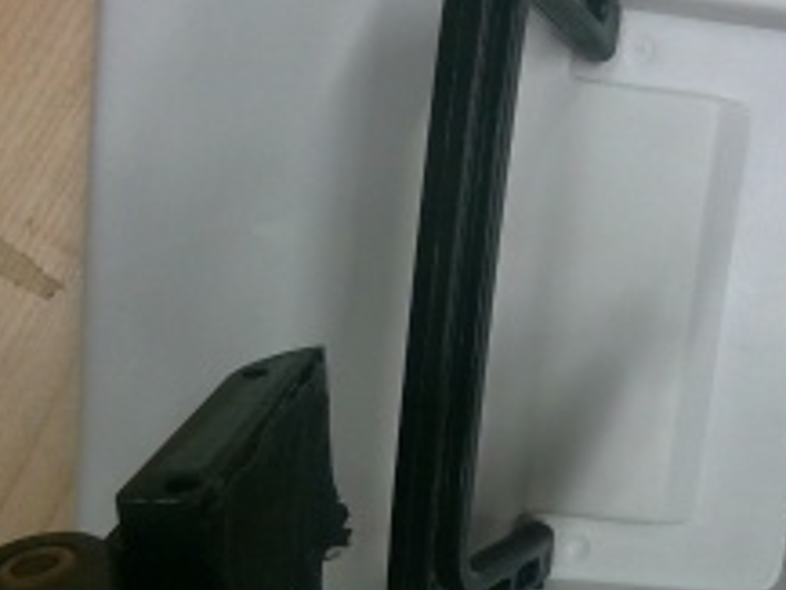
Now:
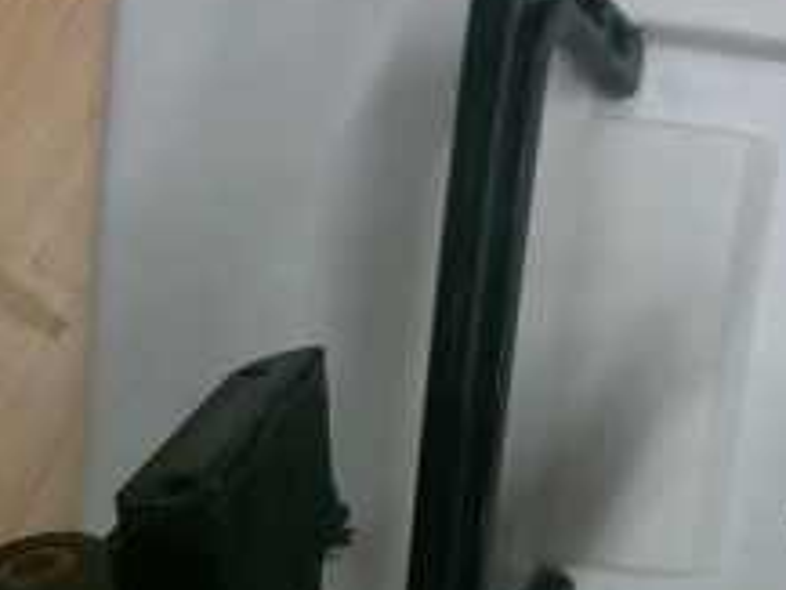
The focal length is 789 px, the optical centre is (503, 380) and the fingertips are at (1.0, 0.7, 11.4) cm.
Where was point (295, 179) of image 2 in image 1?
[280, 142]
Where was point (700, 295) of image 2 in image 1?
[674, 255]
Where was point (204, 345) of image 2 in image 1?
[195, 305]
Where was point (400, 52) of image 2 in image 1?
[384, 16]
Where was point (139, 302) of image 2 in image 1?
[130, 266]
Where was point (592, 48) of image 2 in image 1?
[569, 13]
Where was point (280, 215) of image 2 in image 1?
[266, 178]
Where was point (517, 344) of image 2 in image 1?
[495, 300]
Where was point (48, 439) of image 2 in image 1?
[44, 397]
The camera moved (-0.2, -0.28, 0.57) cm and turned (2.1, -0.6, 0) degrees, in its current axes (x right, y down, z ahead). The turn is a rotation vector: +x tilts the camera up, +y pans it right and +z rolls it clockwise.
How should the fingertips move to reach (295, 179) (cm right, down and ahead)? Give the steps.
In image 1: (280, 142)
Lens distortion: small
Corrected for the turn = (280, 142) rotated by (-2.1, 0.6, 0) degrees = (291, 174)
Parallax in y = 174 - 179 = -5 px, too small to triangulate
Depth ≈ 14.3 cm
Right of the camera = (x - centre x) * depth / focal length = (295 - 503) * 14.3 / 789 = -3.8 cm
Down from the camera = (y - centre y) * depth / focal length = (179 - 380) * 14.3 / 789 = -3.6 cm
From the fingertips = (right, down, depth) - fingertips = (-3.8, -3.6, 14.3) - (1.0, 0.7, 11.4) = (-4.8, -4.3, 2.9) cm
Would closing now pinch that exact spot? no
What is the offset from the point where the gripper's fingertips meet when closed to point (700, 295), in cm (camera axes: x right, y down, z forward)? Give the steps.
In image 1: (674, 255)
Lens distortion: small
Corrected for the turn = (674, 255) rotated by (-2.1, 0.6, 0) degrees = (682, 284)
Parallax in x = 682 - 700 = -18 px
Pixels from centre = 682 - 503 = 179 px
Depth = (focal length * move right - pixels from centre * move ahead) / parallax = (789 * (-0.2) - 179 * 0.57) / (-18) = (-157.8 - 102.03) / (-18) = -259.83 / (-18) = 14.4 cm
Right of the camera = (x - centre x) * depth / focal length = (700 - 503) * 14.4 / 789 = 3.6 cm
Down from the camera = (y - centre y) * depth / focal length = (295 - 380) * 14.4 / 789 = -1.6 cm
From the fingertips = (right, down, depth) - fingertips = (3.6, -1.6, 14.4) - (1.0, 0.7, 11.4) = (2.6, -2.3, 3.0) cm
Would closing now pinch that exact spot? no
